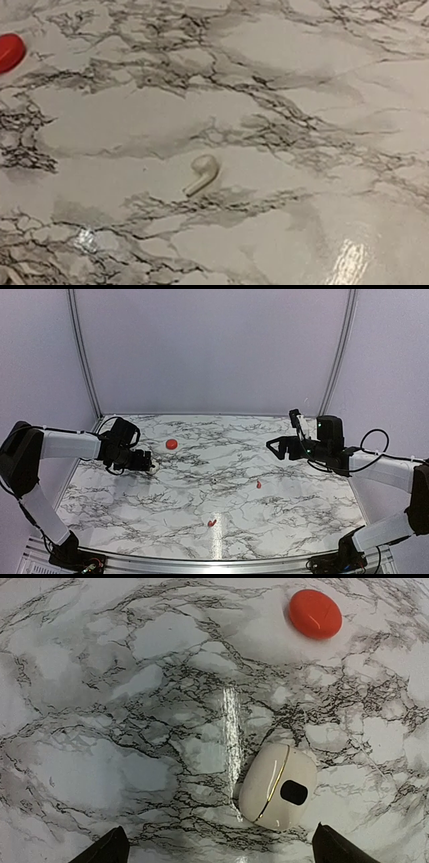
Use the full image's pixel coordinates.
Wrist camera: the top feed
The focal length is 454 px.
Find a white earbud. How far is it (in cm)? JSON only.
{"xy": [202, 174], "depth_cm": 31.0}
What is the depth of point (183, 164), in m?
0.32
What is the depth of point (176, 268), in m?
0.28
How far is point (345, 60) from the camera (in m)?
0.33
